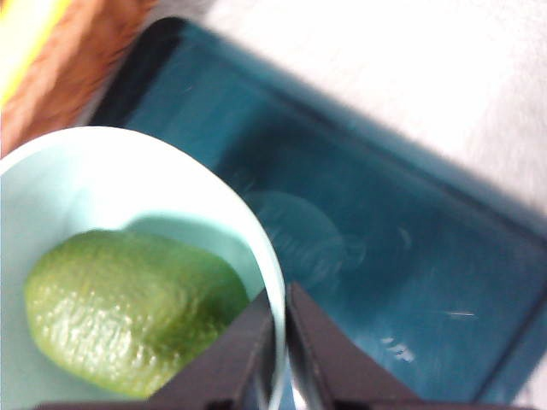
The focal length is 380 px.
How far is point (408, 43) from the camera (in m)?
0.20
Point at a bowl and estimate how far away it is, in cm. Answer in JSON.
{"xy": [73, 181], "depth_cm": 13.1}
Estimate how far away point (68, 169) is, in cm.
12.5
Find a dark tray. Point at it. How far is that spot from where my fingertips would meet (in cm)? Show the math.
Where the fingertips would meet: pixel (283, 296), depth ~ 12.3 cm
Dark tray: pixel (424, 262), depth ~ 18.9 cm
Ahead = object depth - fingertip depth = 18.9 - 12.3 = 6.6 cm
Right of the fingertips ~ 6.9 cm
Down from the fingertips ~ -0.1 cm
Distance = sqrt(ahead**2 + right**2 + down**2) = sqrt(6.6**2 + 6.9**2 + (-0.1)**2) = 9.5 cm
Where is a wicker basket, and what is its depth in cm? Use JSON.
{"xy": [91, 34], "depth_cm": 20.6}
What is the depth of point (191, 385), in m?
0.07
